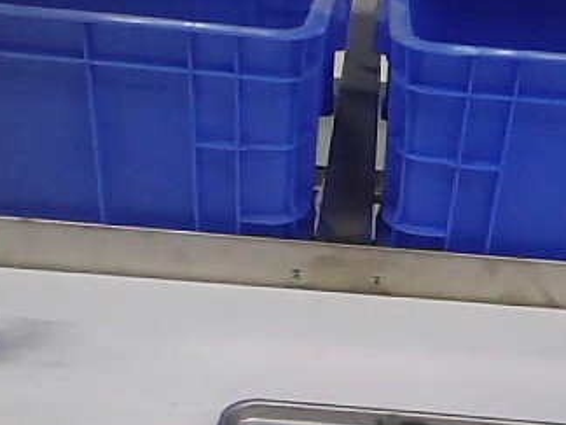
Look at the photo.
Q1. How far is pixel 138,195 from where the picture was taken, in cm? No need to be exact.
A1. About 60 centimeters.

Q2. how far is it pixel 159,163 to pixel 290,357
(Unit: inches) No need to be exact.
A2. About 6 inches.

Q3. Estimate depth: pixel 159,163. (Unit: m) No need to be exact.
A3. About 0.59 meters.

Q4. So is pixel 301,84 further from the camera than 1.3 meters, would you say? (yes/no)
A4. No.

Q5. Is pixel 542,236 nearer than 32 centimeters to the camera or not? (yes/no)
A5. No.

